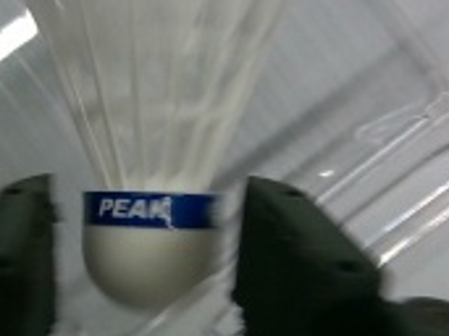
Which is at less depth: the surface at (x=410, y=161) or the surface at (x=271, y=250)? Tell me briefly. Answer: It looks like the surface at (x=271, y=250) is nearer.
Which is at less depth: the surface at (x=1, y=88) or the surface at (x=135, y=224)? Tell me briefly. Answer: It looks like the surface at (x=135, y=224) is nearer.
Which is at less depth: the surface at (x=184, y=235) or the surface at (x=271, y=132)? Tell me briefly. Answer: It looks like the surface at (x=184, y=235) is nearer.
